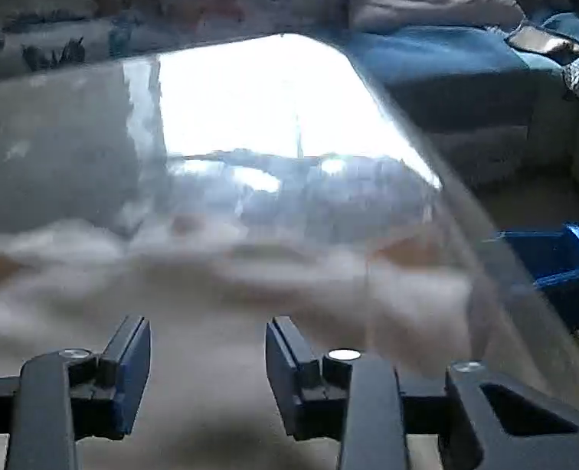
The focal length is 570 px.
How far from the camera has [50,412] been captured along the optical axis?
0.247 ft

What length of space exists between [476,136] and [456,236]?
1207mm

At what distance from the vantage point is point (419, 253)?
0.877 ft

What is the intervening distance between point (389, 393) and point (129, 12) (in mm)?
1738

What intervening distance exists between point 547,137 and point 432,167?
4.153 feet

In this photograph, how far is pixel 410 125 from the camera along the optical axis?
1.265 feet

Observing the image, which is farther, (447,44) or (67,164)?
(447,44)

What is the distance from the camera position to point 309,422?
94mm

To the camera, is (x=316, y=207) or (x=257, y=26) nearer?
(x=316, y=207)

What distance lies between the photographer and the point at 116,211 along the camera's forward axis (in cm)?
31.4

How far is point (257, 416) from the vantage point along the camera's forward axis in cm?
17.2

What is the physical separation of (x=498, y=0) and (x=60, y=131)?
1605mm

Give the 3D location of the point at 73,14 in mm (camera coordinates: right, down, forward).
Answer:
(-652, -678, 1564)

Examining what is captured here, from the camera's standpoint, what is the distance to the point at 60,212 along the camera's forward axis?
1.032ft

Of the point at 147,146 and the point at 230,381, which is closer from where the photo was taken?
the point at 230,381

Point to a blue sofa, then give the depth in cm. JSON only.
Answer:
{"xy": [436, 60], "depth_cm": 134.5}

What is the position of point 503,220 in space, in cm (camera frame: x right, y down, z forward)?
(55.4, -3.1, 139.3)

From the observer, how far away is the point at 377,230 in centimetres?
28.6
